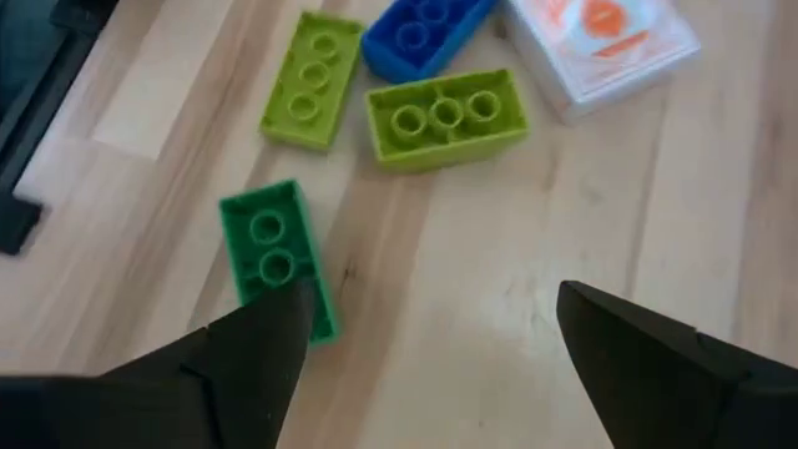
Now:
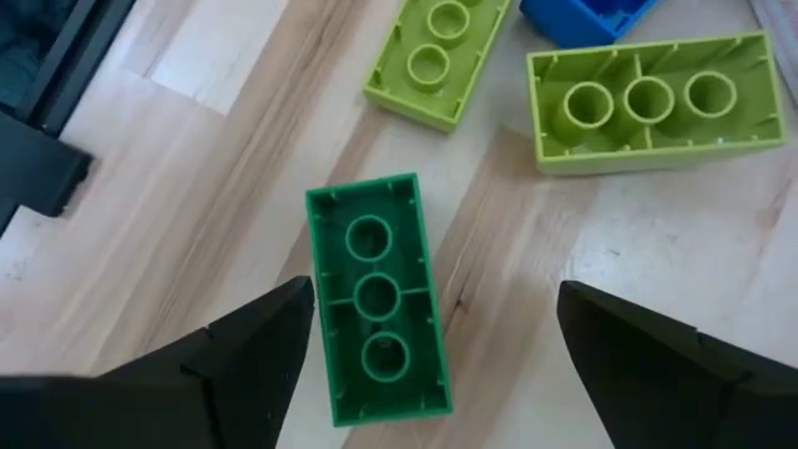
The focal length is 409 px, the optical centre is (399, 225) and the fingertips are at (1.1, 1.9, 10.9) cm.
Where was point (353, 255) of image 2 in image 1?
[256, 241]
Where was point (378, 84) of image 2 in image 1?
[269, 124]
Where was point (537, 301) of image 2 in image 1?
[404, 261]
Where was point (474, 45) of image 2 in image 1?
[336, 90]
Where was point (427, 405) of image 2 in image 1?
[319, 336]
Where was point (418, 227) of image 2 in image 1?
[300, 213]
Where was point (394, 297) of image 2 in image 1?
[289, 266]
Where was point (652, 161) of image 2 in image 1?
[456, 152]
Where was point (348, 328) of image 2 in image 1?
[261, 294]
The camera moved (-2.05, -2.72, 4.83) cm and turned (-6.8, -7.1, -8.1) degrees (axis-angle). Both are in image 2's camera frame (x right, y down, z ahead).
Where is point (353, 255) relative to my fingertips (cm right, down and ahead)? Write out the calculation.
In image 1: (256, 241)
Lens distortion: small
Without the rotation = (256, 241) rotated by (6.8, 7.1, 8.1) degrees = (313, 177)
Parallax in y = 177 - 255 = -78 px
Pixels from centre = 177 - 225 = -48 px
Depth = (focal length · move down - pixels from centre · move ahead) / parallax = (409 · (-2.72) - (-48) · 4.83) / (-78) = (-1112.48 - (-231.84)) / (-78) = -880.64 / (-78) = 11.3 cm
Right of the camera = (x - centre x) · depth / focal length = (353 - 399) · 11.3 / 409 = -1.3 cm
Down from the camera = (y - centre y) · depth / focal length = (255 - 225) · 11.3 / 409 = 0.8 cm
Offset = (right, down, depth) - fingertips = (-1.3, 0.8, 11.3) - (1.1, 1.9, 10.9) = (-2.4, -1.1, 0.4) cm
Between the fingers? maybe
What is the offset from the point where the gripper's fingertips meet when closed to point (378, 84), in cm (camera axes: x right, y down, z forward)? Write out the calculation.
In image 1: (269, 124)
Lens distortion: small
Without the rotation = (269, 124) rotated by (6.8, 7.1, 8.1) degrees = (338, 60)
Parallax in x = 338 - 378 = -40 px
Pixels from centre = 338 - 399 = -61 px
Depth = (focal length · move right - pixels from centre · move ahead) / parallax = (409 · (-2.05) - (-61) · 4.83) / (-40) = (-838.45 - (-294.63)) / (-40) = -543.82 / (-40) = 13.6 cm
Right of the camera = (x - centre x) · depth / focal length = (378 - 399) · 13.6 / 409 = -0.7 cm
Down from the camera = (y - centre y) · depth / focal length = (84 - 225) · 13.6 / 409 = -4.7 cm
Offset = (right, down, depth) - fingertips = (-0.7, -4.7, 13.6) - (1.1, 1.9, 10.9) = (-1.8, -6.6, 2.7) cm
Between the fingers? no
